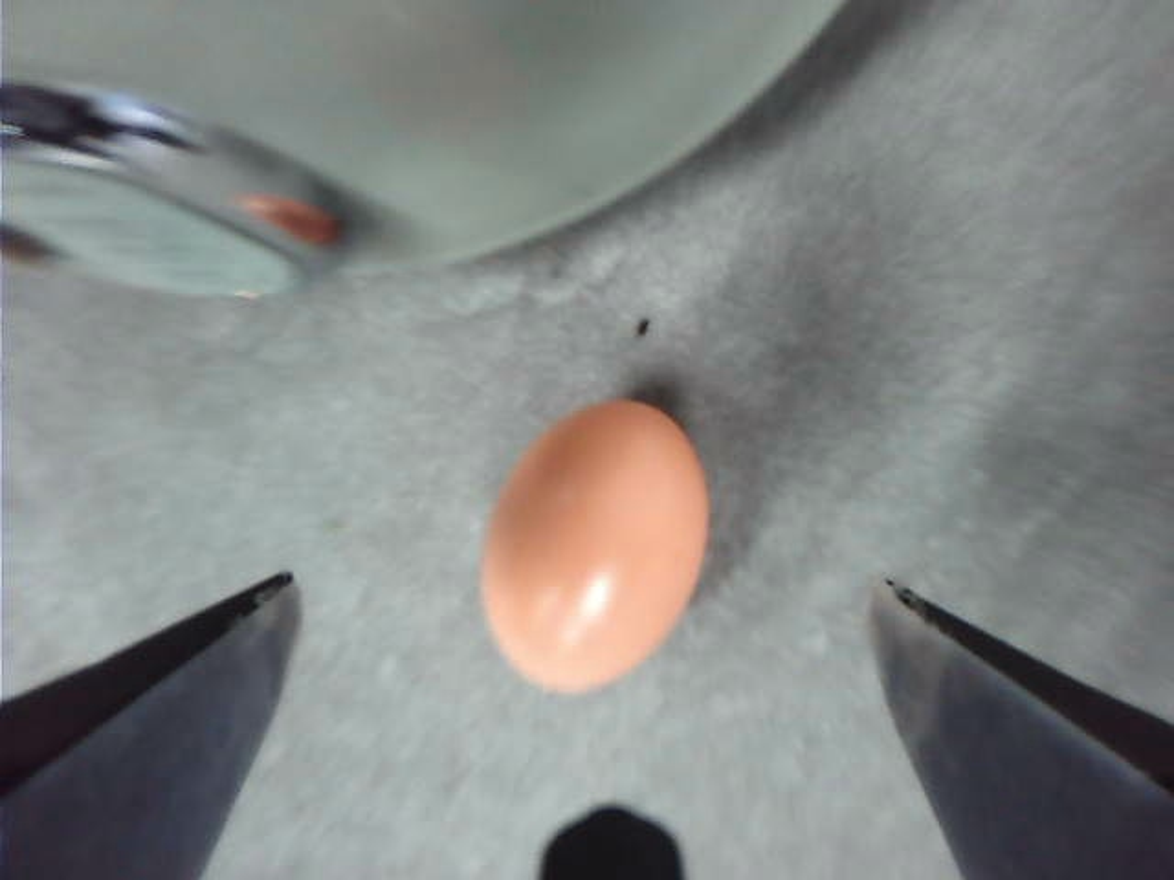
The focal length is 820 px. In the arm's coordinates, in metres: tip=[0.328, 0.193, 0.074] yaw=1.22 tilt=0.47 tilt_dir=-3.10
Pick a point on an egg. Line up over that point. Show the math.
Egg: at (598, 543)
Spot straight below the gripper: (616, 586)
Gap right in the picture ≈ -0.004 m
Gap up in the picture ≈ 0.007 m
Picture right, in the arm's axes = (cos(yaw), sin(yaw)) = (cos(1.22), sin(1.22)) = (0.344, 0.939)
Picture up, in the arm's axes = (-sin(yaw), cos(yaw)) = (-0.939, 0.344)
Move = gap right × picture right + gap up × picture up = -0.004 × (0.344, 0.939) + 0.007 × (-0.939, 0.344) = (-0.008, -0.001) m
Goal = tip + move = (0.328, 0.193) + (-0.008, -0.001) = (0.320, 0.192) m
Distance to move = √((-0.008)² + (-0.001)²) = 0.008 m
Lined up before the move (within 0.02 m)? 0.008 < 0.02, so yes
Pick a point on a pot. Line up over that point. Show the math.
Pot: at (551, 112)
Spot straight below the gripper: (616, 586)
Gap right in the picture ≈ -0.003 m
Gap up in the picture ≈ 0.066 m
Picture right, in the arm's axes = (cos(yaw), sin(yaw)) = (cos(1.22), sin(1.22)) = (0.344, 0.939)
Picture up, in the arm's axes = (-sin(yaw), cos(yaw)) = (-0.939, 0.344)
Move = gap right × picture right + gap up × picture up = -0.003 × (0.344, 0.939) + 0.066 × (-0.939, 0.344) = (-0.063, 0.020) m
Goal = tip + move = (0.328, 0.193) + (-0.063, 0.020) = (0.265, 0.213) m
Distance to move = √((-0.063)² + 0.020²) = 0.066 m
Lined up before the move (within 0.02 m)? 0.066 ≥ 0.02, so no
